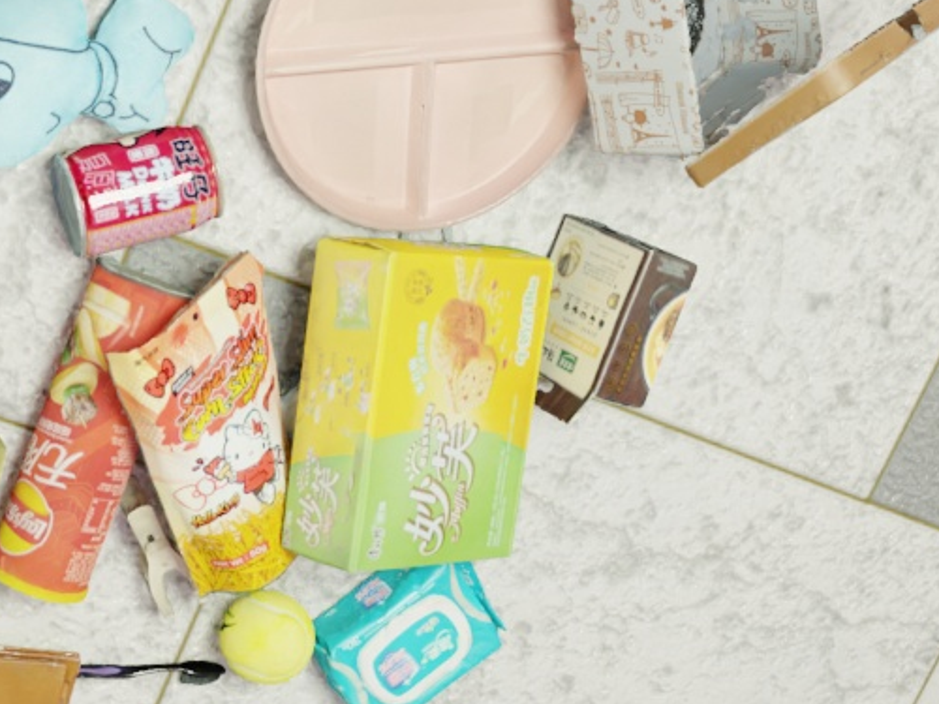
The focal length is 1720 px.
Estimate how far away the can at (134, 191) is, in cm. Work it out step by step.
Opposite edges: (58, 212), (216, 167)
True size ≈ 10.1 cm
Apparent size = √((216 - 58)² + (212 - 167)²) = 164 px
Distance = focal length × true size / apparent size = 1720 × 10.1 / 164 = 105.9 cm
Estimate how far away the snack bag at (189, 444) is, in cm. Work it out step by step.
Opposite edges: (210, 280), (259, 590)
True size ≈ 20.0 cm
Apparent size = √((259 - 210)² + (590 - 280)²) = 314 px
Distance = focal length × true size / apparent size = 1720 × 20.0 / 314 = 109.6 cm
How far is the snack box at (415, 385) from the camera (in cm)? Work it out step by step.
Opposite edges: (411, 242), (411, 567)
True size ≈ 21.3 cm
Apparent size = 567 - 242 = 325 px
Distance = focal length × true size / apparent size = 1720 × 21.3 / 325 = 112.7 cm
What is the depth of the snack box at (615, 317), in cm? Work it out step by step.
Opposite edges: (633, 238), (561, 421)
True size ≈ 13.2 cm
Apparent size = √((633 - 561)² + (421 - 238)²) = 197 px
Distance = focal length × true size / apparent size = 1720 × 13.2 / 197 = 115.2 cm
